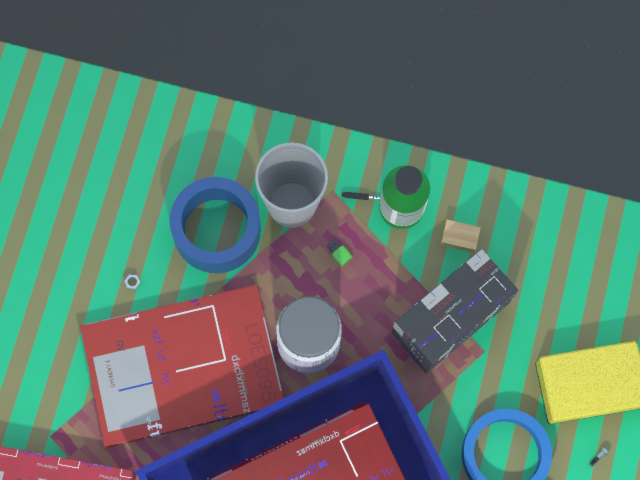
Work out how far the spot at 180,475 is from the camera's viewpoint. 1.59m.
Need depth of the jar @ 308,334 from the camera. 1.52m.
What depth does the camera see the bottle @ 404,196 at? 1.57m.
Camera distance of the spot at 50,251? 1.65m.
